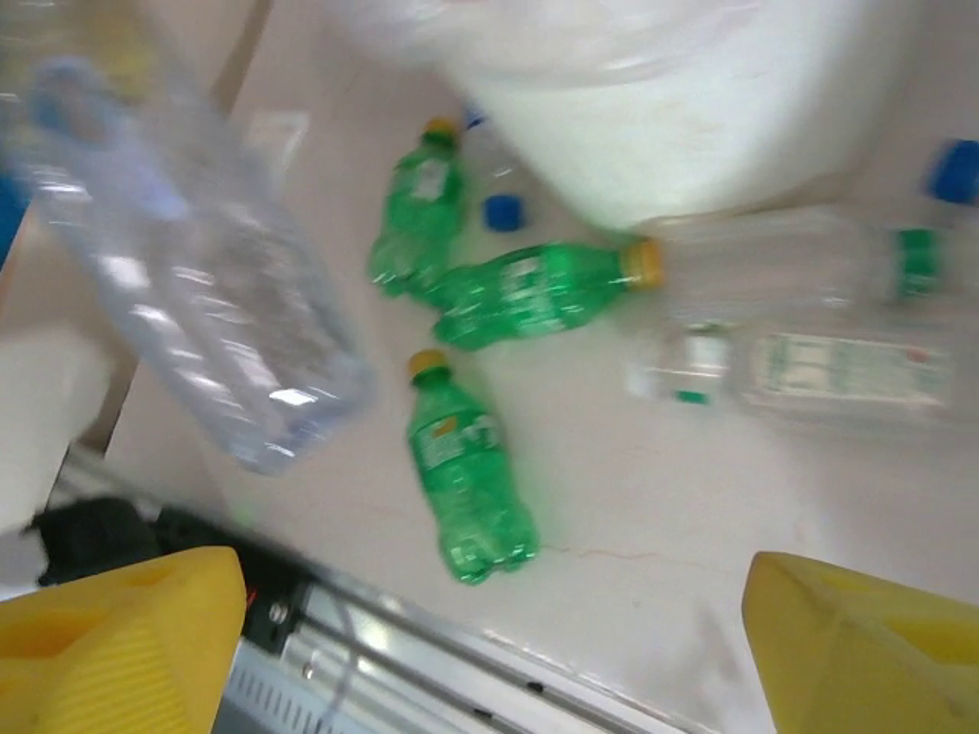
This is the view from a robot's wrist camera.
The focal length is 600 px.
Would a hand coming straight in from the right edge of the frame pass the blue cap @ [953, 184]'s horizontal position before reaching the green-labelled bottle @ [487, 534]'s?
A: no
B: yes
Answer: B
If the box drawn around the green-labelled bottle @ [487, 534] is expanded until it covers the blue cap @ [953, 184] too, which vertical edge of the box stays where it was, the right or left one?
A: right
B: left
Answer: B
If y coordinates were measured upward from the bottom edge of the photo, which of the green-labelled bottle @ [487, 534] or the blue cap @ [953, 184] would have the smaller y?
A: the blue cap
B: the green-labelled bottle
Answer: B
